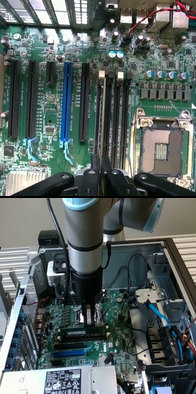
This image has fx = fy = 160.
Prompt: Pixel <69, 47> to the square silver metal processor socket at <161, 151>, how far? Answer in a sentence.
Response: I'd say 16.7cm.

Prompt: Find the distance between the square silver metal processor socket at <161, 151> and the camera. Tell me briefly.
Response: 19.8cm from the camera.

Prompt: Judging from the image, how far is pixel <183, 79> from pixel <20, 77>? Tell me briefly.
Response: About 19.7cm, straight-line.

